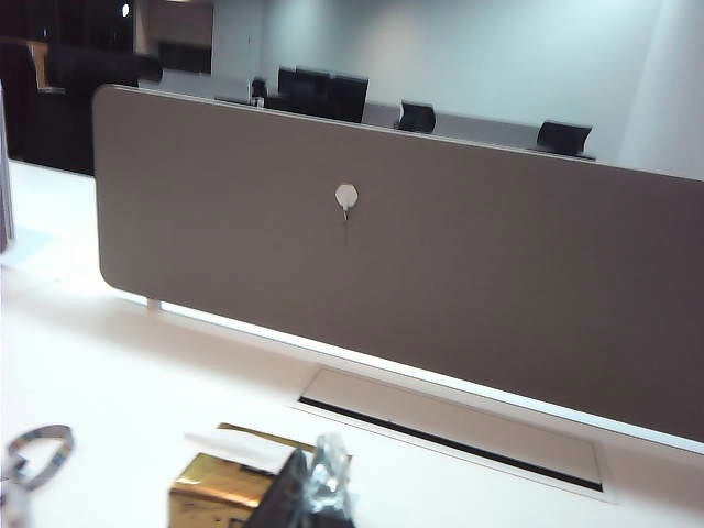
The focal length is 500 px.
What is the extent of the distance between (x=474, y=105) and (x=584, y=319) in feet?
10.427

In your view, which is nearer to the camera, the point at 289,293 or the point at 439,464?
the point at 439,464

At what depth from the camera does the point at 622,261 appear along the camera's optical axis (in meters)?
0.598

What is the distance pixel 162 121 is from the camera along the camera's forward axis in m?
0.718

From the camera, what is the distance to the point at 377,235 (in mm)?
678

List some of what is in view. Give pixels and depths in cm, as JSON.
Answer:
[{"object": "golden tissue box", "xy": [227, 484], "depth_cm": 41.6}]

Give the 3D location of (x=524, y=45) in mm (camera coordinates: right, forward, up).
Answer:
(1093, 3314, 1429)

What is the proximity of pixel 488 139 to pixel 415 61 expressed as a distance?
0.810 metres

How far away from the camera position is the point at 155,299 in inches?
32.52

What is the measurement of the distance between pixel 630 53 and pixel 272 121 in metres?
3.141

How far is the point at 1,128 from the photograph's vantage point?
86.2 cm

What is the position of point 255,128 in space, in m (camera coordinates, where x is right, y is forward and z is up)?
(-0.139, 0.681, 0.183)

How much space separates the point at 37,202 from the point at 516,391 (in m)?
1.294

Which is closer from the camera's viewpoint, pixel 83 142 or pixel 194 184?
pixel 194 184

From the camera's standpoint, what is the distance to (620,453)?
2.097 ft

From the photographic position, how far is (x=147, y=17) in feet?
14.618

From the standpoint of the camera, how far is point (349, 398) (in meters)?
0.674

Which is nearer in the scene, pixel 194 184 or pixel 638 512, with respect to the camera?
pixel 638 512
